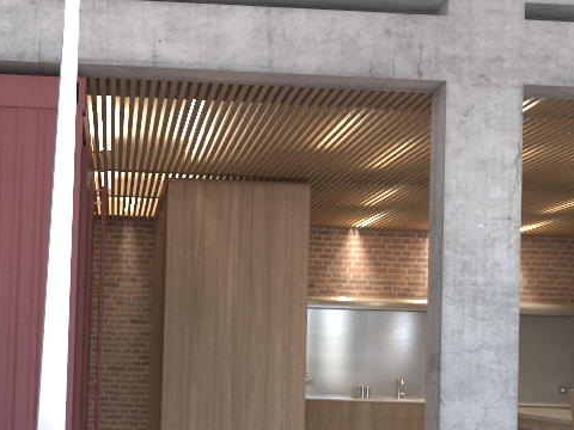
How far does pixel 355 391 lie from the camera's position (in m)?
14.5

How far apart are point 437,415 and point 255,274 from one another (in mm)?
4104

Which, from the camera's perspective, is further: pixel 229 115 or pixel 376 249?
pixel 376 249

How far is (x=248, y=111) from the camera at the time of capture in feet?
27.3

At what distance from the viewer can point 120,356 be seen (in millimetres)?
14408

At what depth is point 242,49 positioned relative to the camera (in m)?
7.10

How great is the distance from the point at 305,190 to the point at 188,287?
159 centimetres

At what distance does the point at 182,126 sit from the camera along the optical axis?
8716mm

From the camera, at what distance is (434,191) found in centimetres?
741

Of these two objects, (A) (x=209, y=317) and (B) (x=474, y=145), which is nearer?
(B) (x=474, y=145)

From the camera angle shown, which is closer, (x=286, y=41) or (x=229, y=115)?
(x=286, y=41)

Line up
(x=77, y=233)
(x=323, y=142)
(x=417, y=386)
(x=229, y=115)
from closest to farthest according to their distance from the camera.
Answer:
(x=77, y=233) → (x=229, y=115) → (x=323, y=142) → (x=417, y=386)

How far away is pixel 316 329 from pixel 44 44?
830 centimetres

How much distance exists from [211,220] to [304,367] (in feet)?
5.91

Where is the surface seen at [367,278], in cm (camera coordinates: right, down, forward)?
(114, 92, 1514)

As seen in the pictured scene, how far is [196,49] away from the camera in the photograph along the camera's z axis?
7051 millimetres

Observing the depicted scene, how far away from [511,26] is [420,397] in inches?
320

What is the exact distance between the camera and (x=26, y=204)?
6849 mm

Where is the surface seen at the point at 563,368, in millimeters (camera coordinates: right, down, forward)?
(3848, 2166, 14988)

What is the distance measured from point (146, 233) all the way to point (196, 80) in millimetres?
7602

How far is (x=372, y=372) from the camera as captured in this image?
572 inches

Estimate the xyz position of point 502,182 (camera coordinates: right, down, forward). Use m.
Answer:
(1.43, -0.21, 7.27)

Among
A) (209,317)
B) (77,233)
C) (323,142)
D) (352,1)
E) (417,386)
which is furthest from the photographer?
(417,386)
